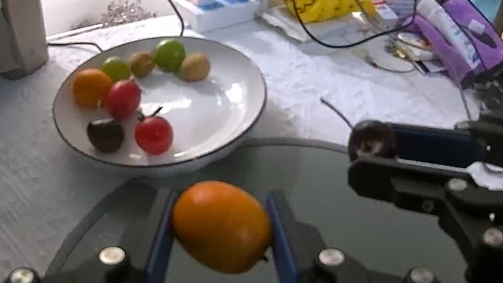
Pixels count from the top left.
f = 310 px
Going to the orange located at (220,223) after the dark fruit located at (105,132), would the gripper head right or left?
right
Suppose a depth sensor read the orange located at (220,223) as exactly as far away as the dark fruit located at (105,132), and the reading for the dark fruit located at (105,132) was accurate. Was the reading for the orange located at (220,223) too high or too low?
too high
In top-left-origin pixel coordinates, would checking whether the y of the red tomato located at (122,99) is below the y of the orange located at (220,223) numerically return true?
yes
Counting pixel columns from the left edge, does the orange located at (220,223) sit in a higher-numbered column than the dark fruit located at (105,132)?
yes
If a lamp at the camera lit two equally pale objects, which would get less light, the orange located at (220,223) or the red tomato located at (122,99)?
the red tomato
